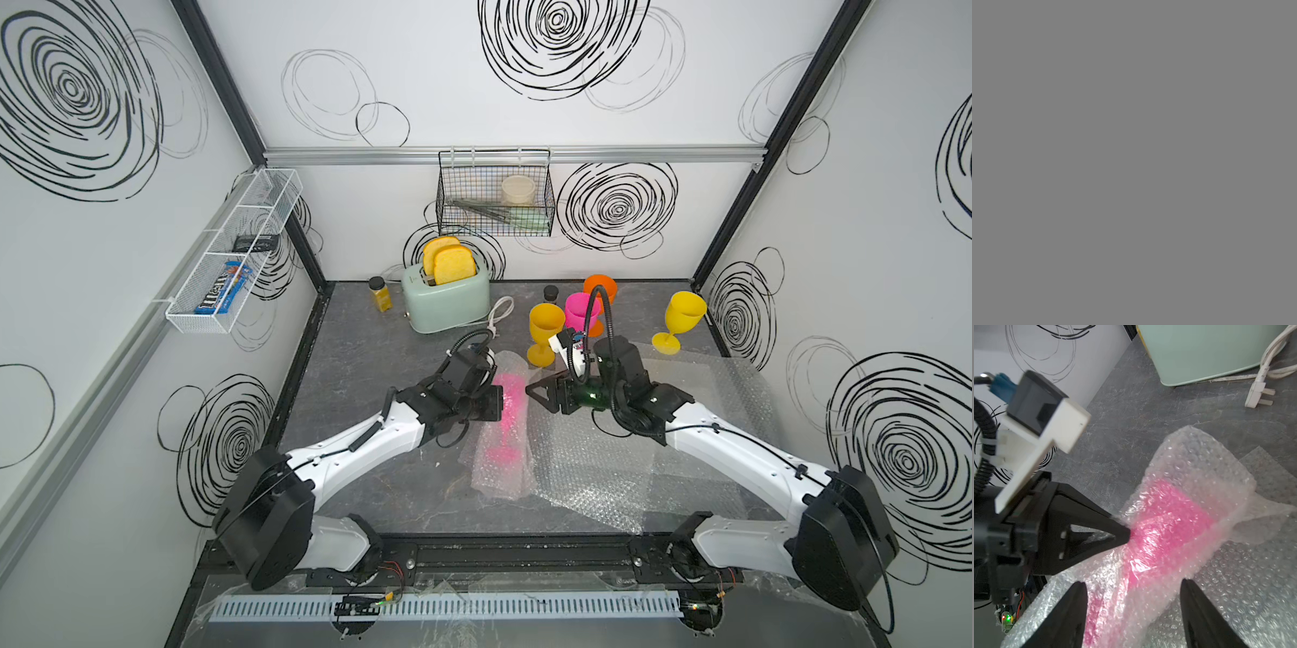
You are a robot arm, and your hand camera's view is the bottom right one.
distance camera to the mint toaster at (1202, 352) (centimetres): 31.2
distance camera to the pink goblet at (1161, 526) (centimetres): 17.4
L/R offset to the pink goblet at (1161, 526) (centimetres): 2.6 to the right
